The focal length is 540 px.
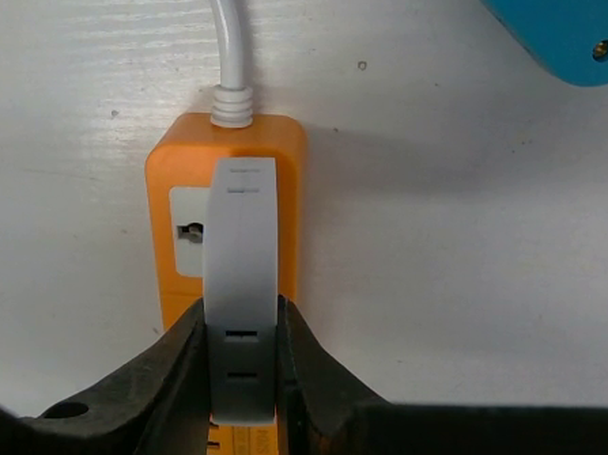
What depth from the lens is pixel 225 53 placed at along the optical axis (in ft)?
0.568

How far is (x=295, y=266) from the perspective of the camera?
18.1 cm

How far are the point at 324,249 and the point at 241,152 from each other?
0.207 ft

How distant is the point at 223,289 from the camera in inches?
4.94

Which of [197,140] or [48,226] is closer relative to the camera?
[197,140]

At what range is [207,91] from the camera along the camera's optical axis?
0.183 m

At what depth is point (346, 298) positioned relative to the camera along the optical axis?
21.8 centimetres

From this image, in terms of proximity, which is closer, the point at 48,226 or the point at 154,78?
the point at 154,78

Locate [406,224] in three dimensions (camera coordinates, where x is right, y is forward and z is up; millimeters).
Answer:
(37, 201, 1)

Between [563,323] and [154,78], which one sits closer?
[154,78]

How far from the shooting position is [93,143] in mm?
194

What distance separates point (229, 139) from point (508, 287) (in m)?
0.122

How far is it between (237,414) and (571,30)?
0.137 meters

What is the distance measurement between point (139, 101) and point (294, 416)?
5.51 inches

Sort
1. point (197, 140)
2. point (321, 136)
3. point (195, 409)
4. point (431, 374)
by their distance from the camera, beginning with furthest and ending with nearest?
point (431, 374), point (321, 136), point (197, 140), point (195, 409)

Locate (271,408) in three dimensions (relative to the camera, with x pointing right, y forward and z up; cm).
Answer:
(-0.8, 13.5, -4.6)

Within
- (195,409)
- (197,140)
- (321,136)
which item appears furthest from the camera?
(321,136)

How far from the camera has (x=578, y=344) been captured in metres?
0.221

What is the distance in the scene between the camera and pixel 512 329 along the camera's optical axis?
220mm

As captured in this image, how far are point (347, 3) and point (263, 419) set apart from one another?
0.124 metres

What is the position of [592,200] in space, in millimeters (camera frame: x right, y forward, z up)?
(99, 192, 9)

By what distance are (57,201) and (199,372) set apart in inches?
4.76

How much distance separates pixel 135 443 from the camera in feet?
0.223
